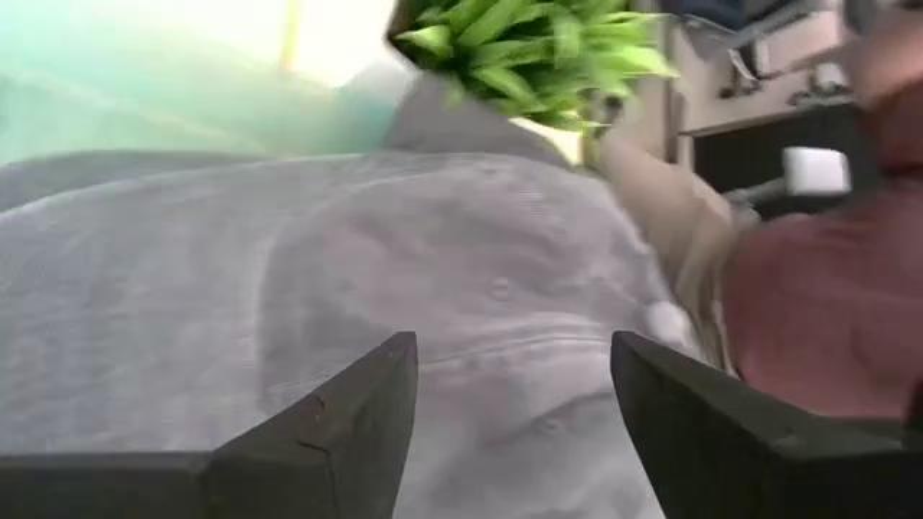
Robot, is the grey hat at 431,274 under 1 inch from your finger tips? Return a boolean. False
